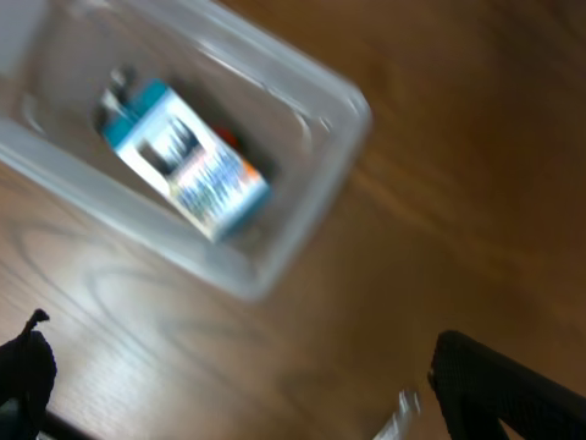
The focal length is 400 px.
- Is the container at 25,54 found on the right side of the jaws from the camera's view?
Options: No | Yes
- No
- Determine the axial distance between the fingertips and the container at 25,54.
Options: 36.0 cm | 5.0 cm | 9.7 cm | 18.7 cm
- 36.0 cm
- Please tell me if, in the camera image, the end effector must shift up or down to be aimed at the container at 25,54.
Options: down | up
- up
